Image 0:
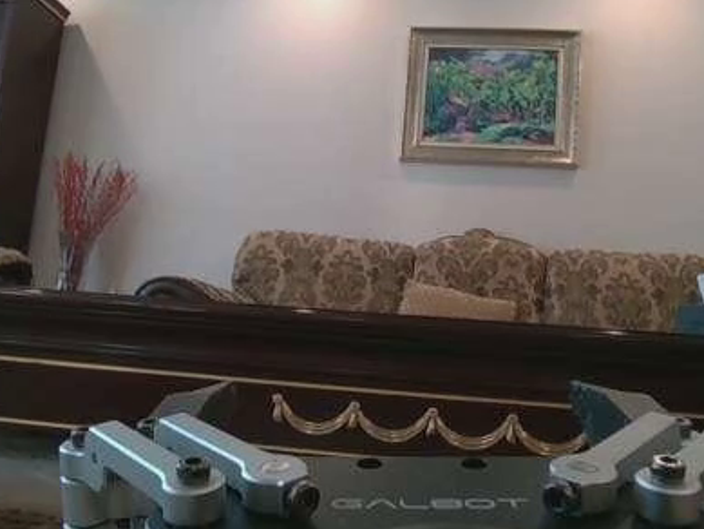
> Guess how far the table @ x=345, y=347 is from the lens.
1.01 meters
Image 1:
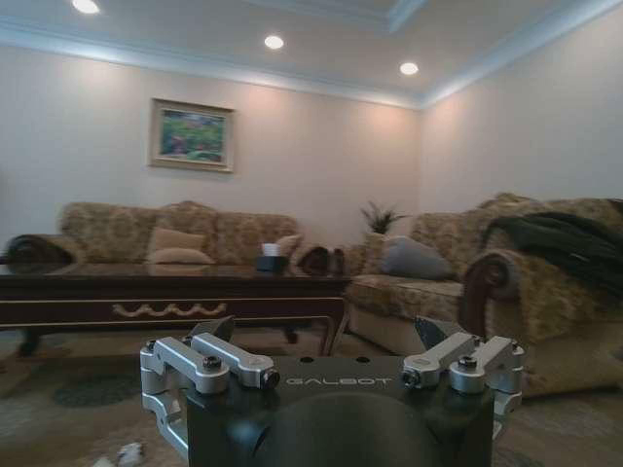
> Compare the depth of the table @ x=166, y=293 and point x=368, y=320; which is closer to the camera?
the table @ x=166, y=293
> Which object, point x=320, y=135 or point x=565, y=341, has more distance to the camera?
point x=320, y=135
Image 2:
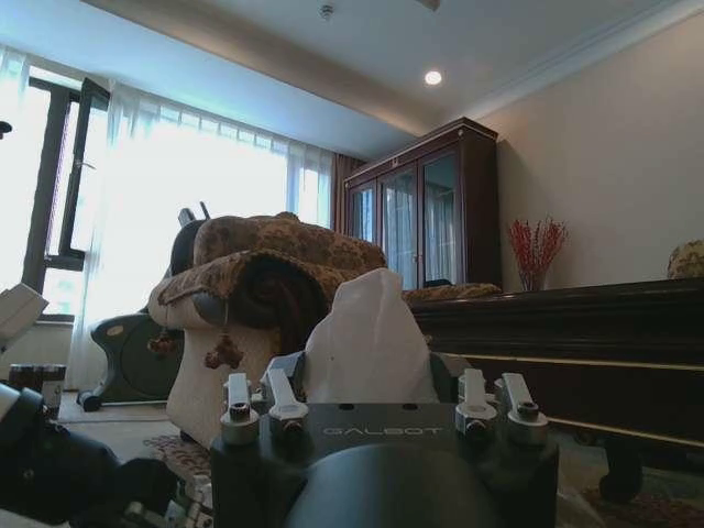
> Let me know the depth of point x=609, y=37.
2.80 meters
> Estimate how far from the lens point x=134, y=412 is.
2.30 meters
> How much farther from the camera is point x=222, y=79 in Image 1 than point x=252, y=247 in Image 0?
0.84 meters
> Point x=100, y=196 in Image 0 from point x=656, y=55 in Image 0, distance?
2.67 meters
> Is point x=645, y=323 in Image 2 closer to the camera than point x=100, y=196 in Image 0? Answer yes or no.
yes
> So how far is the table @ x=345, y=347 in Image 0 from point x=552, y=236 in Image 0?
2.29 meters
